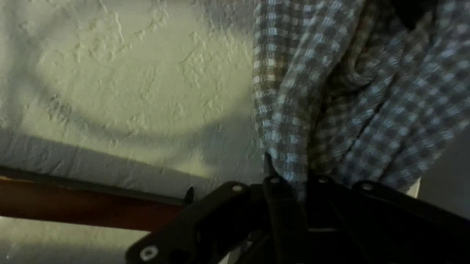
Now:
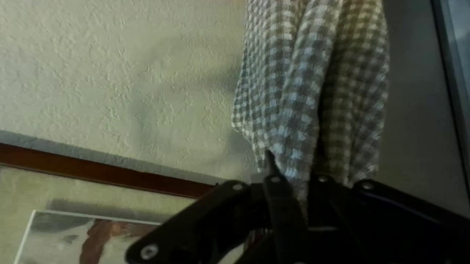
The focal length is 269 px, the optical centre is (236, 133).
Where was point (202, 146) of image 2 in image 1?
[171, 112]
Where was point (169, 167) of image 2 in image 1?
[95, 146]
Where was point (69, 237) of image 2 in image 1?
out of view
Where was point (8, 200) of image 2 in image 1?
out of view
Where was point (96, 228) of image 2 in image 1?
out of view
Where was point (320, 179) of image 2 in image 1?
on the gripper
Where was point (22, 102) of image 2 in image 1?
out of view
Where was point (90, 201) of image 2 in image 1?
out of view
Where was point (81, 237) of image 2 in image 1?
out of view
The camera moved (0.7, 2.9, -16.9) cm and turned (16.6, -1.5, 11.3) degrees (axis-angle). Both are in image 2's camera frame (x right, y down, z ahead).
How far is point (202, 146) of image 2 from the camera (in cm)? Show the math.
Match in image 1: (171, 112)
Lens distortion: small
Corrected for the turn = (171, 112) rotated by (-16.6, 1.5, -11.3) degrees = (182, 203)
Shift in y = 203 - 146 = 57 px
Pixels from centre = 203 - 133 = 70 px
Depth = (focal length * move down - pixels from centre * move ahead) / shift = (269 * 2.9 - 70 * (-16.9)) / 57 = (780.1 - (-1183)) / 57 = 1963.1 / 57 = 34.4 cm
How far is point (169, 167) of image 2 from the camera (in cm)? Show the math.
Match in image 1: (95, 146)
Lens distortion: small
Corrected for the turn = (95, 146) rotated by (-16.6, 1.5, -11.3) degrees = (107, 256)
Shift in y = 256 - 167 = 89 px
Pixels from centre = 256 - 133 = 123 px
Depth = (focal length * move down - pixels from centre * move ahead) / shift = (269 * 2.9 - 123 * (-16.9)) / 89 = (780.1 - (-2078.7)) / 89 = 2858.8 / 89 = 32.1 cm
